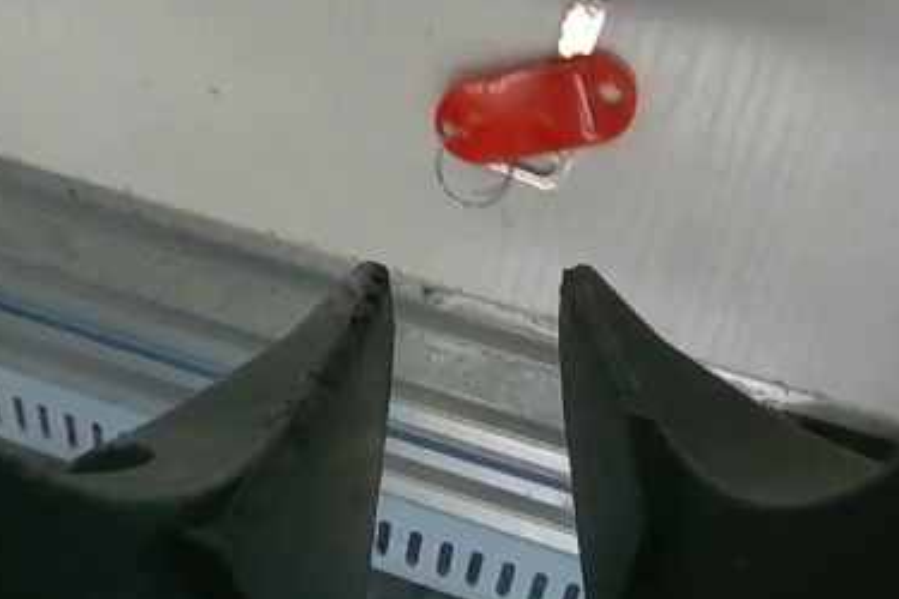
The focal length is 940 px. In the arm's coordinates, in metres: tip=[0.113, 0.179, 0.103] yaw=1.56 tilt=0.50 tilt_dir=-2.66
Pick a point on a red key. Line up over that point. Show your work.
Red key: at (538, 109)
Where the gripper would land: (565, 110)
Error right in the picture ≈ -0.006 m
Error up in the picture ≈ 0.000 m
Picture right, in the arm's axes = (cos(yaw), sin(yaw)) = (cos(1.56), sin(1.56)) = (0.011, 1.000)
Picture up, in the arm's axes = (-sin(yaw), cos(yaw)) = (-1.000, 0.011)
Move = error right · picture right + error up · picture up = -0.006 · (0.011, 1.000) + 0.000 · (-1.000, 0.011) = (0.000, -0.006) m
New position = tip + move = (0.113, 0.179) + (0.000, -0.006) = (0.113, 0.173) m
Distance to move = √(0.000² + (-0.006)²) = 0.006 m
Already lined up (within 0.02 m)? 0.006 < 0.02, so yes
